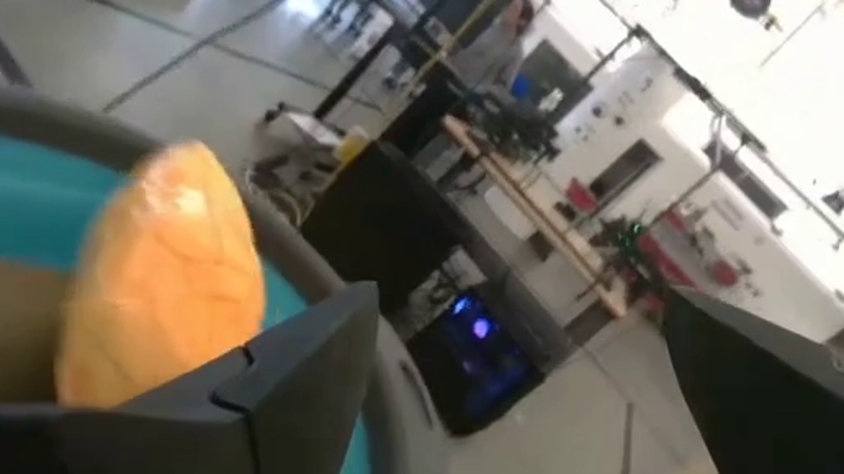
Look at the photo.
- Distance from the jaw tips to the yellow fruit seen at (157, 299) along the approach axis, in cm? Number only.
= 2.3
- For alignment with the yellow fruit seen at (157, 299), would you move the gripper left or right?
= left
